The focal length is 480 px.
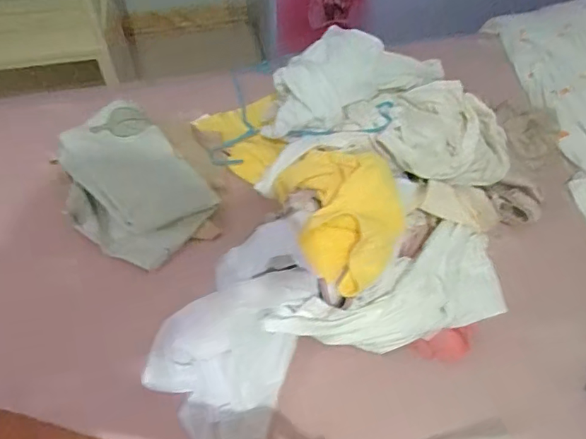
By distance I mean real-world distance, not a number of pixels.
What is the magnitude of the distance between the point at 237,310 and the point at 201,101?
54.9 cm

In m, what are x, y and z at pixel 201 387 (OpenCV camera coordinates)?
(-0.117, 0.217, 0.617)

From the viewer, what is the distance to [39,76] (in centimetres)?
136.6

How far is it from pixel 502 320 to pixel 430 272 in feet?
0.474

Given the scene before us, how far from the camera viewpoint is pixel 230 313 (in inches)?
24.10

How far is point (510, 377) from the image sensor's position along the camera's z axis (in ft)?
2.181

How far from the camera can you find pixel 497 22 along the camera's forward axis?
1050mm

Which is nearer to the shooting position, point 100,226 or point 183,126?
point 100,226

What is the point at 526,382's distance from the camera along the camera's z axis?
66.2 centimetres

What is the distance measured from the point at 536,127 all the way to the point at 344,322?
0.536 meters

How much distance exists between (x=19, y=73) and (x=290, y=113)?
1015mm

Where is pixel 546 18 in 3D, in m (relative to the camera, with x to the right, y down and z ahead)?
(0.534, -0.424, 1.012)

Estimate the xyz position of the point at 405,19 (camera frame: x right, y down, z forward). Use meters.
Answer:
(0.408, -0.728, 1.743)

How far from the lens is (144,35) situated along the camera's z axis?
2.111 metres

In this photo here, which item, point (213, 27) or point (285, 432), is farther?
point (213, 27)

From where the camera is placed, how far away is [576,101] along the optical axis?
0.878 metres

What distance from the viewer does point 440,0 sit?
1.711 m

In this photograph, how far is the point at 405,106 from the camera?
0.734 meters

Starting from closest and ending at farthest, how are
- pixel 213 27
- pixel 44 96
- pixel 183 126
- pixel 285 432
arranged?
pixel 285 432 → pixel 183 126 → pixel 44 96 → pixel 213 27

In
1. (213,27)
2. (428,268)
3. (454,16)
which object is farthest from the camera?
(213,27)

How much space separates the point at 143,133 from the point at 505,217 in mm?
610

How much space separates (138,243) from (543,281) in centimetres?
61.0

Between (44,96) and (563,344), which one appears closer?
(563,344)
